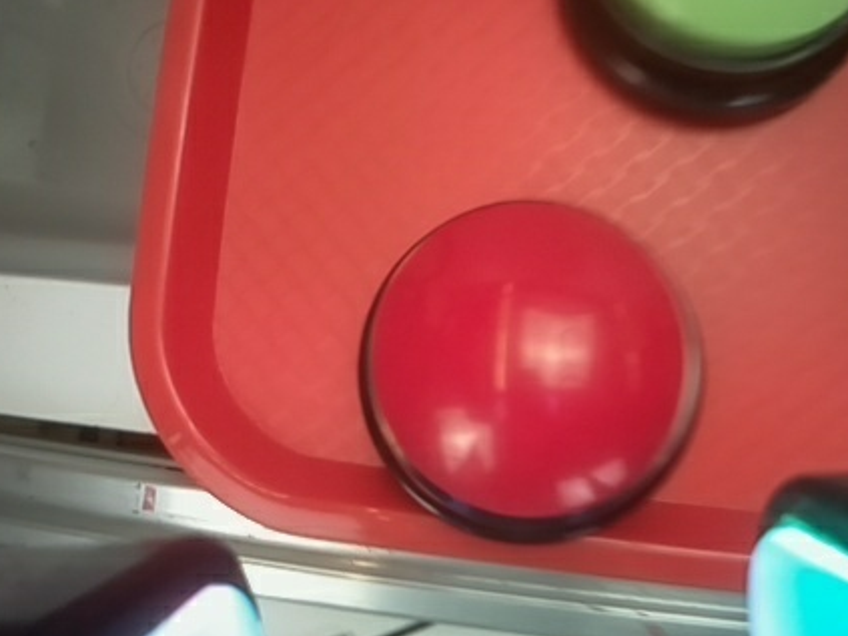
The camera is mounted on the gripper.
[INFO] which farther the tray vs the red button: The tray
